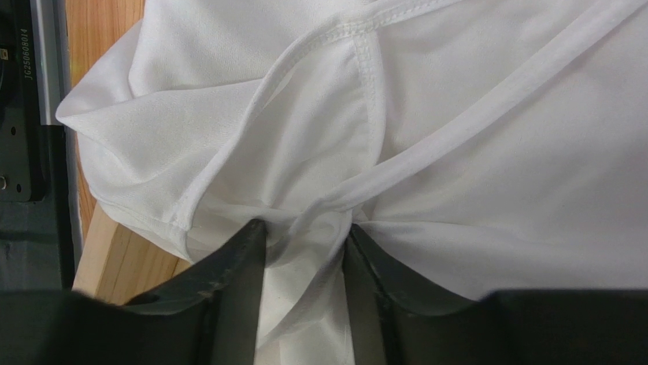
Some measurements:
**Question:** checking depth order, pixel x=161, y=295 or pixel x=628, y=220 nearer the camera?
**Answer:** pixel x=161, y=295

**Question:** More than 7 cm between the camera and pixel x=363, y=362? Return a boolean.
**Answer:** True

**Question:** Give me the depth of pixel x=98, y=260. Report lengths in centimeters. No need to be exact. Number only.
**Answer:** 15

